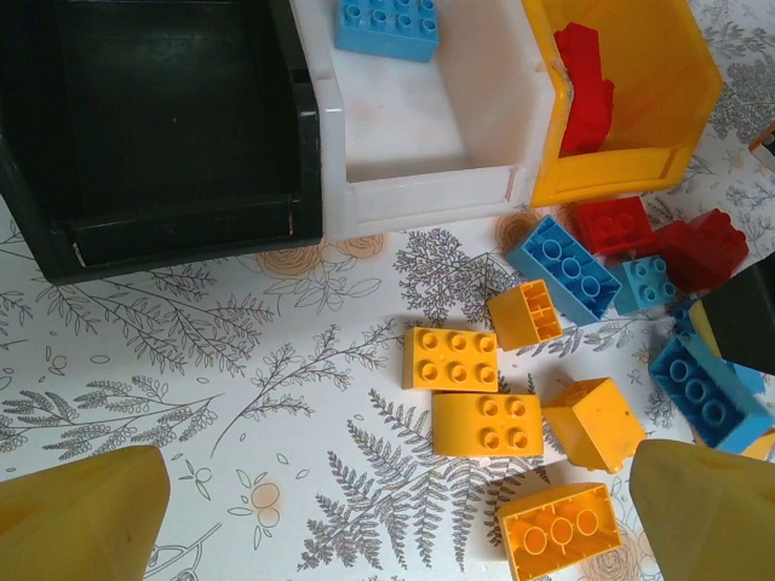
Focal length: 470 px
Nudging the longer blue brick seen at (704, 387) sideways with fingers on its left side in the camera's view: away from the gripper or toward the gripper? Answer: Away from the gripper.
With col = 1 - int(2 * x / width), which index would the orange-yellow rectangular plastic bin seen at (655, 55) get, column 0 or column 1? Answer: Column 0.
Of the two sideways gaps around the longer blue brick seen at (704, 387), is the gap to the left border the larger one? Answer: Yes.
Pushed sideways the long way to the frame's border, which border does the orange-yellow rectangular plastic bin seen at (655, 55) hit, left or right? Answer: Left.
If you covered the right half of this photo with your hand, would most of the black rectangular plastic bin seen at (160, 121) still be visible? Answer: Yes.
